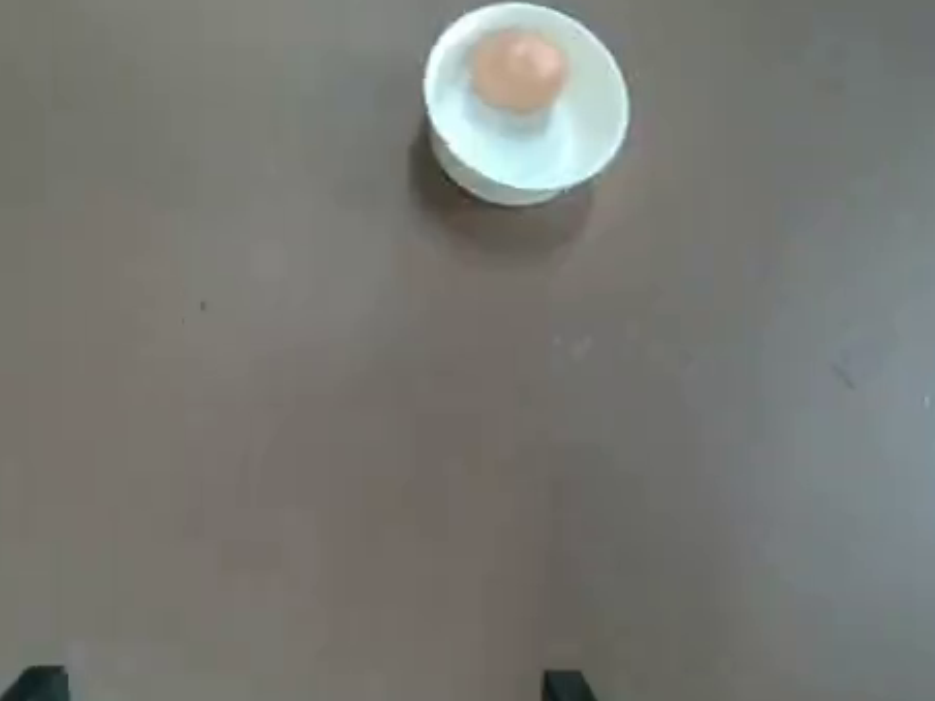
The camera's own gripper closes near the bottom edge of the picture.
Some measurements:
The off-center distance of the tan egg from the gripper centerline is 10.0 cm to the right.
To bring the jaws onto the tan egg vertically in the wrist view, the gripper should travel 21.8 cm up.
